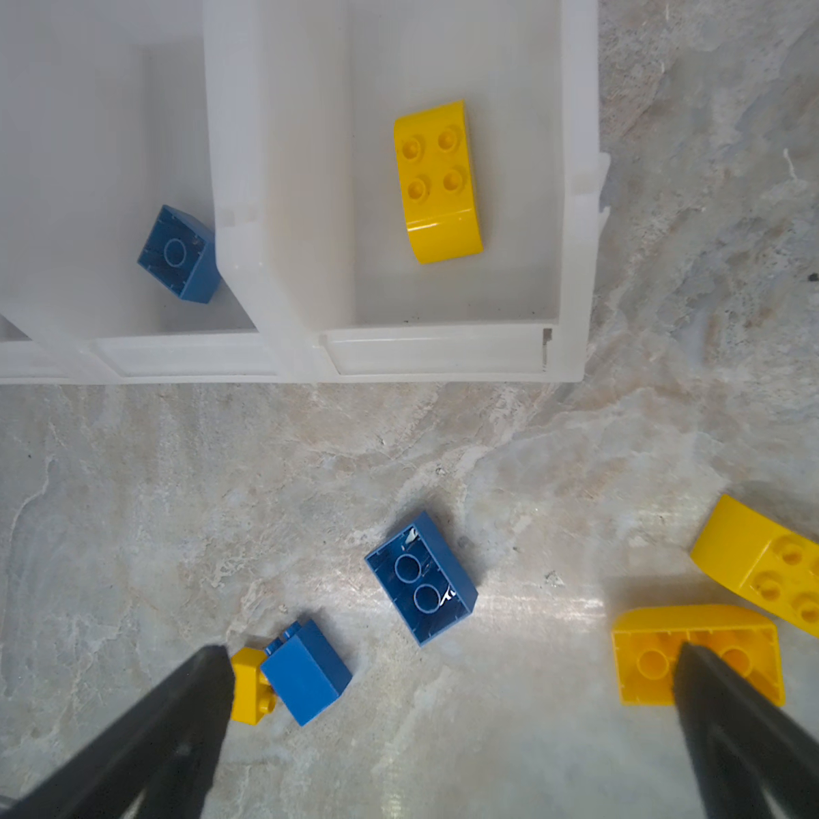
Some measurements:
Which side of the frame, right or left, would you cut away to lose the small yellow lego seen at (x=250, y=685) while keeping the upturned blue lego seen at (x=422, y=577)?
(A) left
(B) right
(A) left
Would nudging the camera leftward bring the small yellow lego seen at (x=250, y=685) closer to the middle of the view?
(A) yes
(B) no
(A) yes
